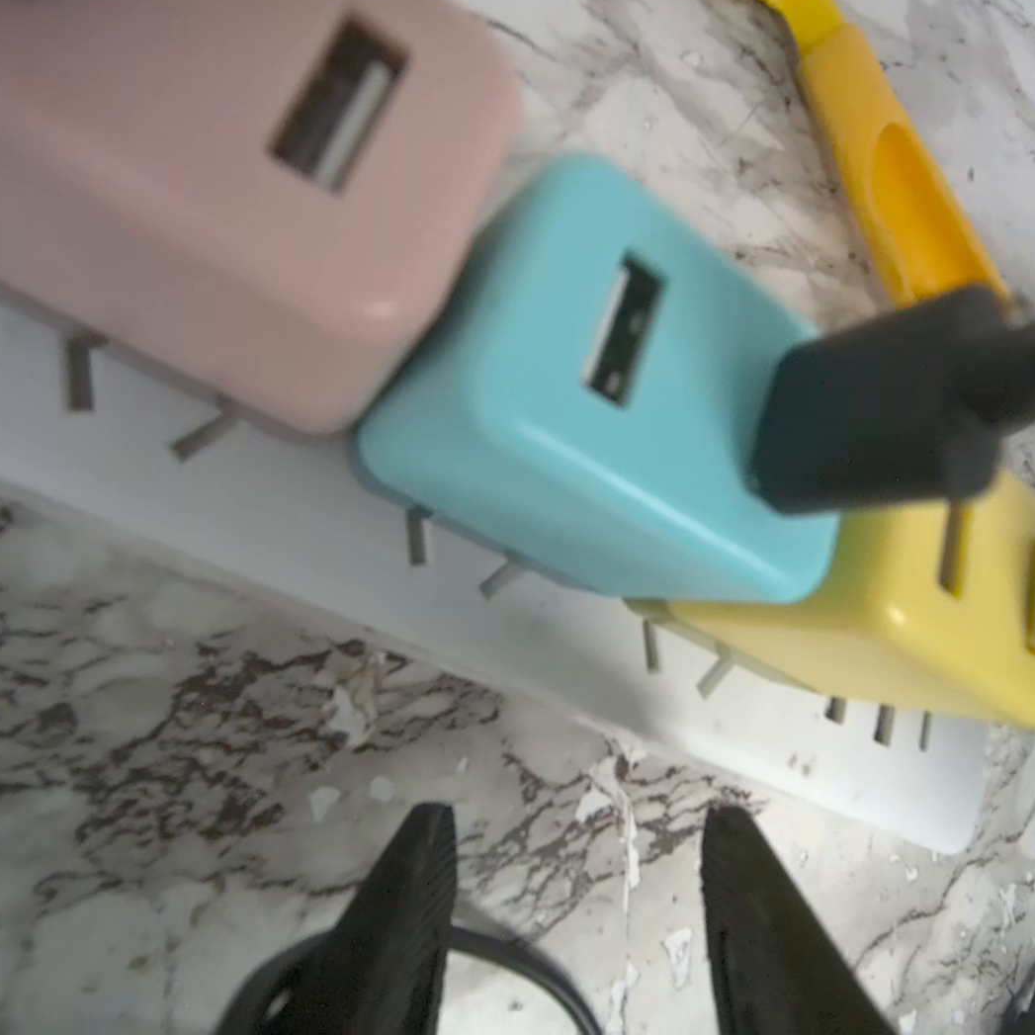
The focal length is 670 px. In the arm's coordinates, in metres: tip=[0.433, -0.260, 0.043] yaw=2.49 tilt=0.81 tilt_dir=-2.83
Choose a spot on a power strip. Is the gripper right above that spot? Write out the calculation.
Power strip: at (281, 527)
Spot straight below the gripper: (491, 779)
Error right in the image ≈ -0.041 m
Error up in the image ≈ 0.039 m
Image right, in the arm's axes = (cos(yaw), sin(yaw)) = (cos(2.49), sin(2.49)) = (-0.795, 0.606)
Image up, in the arm's axes = (-sin(yaw), cos(yaw)) = (-0.606, -0.795)
Move = error right × image right + error up × image up = -0.041 × (-0.795, 0.606) + 0.039 × (-0.606, -0.795) = (0.009, -0.056) m
Goal = tip + move = (0.433, -0.260) + (0.009, -0.056) = (0.442, -0.316) m
Distance to move = √(0.009² + (-0.056)²) = 0.057 m
Lined up (within 0.02 m)? 0.057 ≥ 0.02, so no
